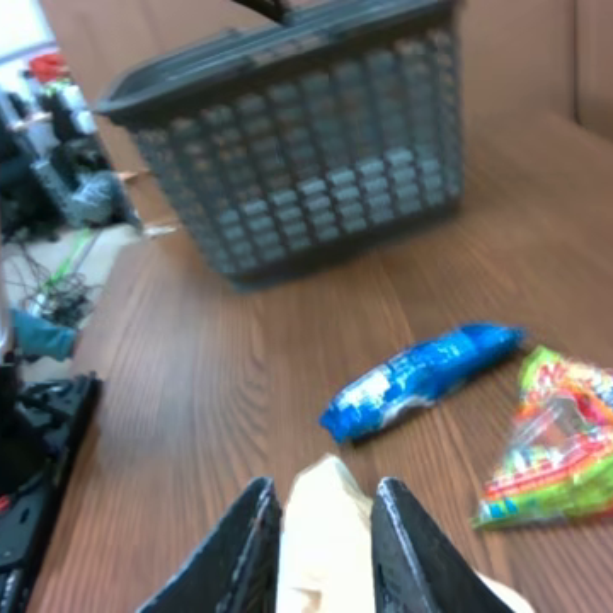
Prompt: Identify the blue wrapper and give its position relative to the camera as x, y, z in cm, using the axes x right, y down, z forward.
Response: (9.4, 5.4, 47.3)

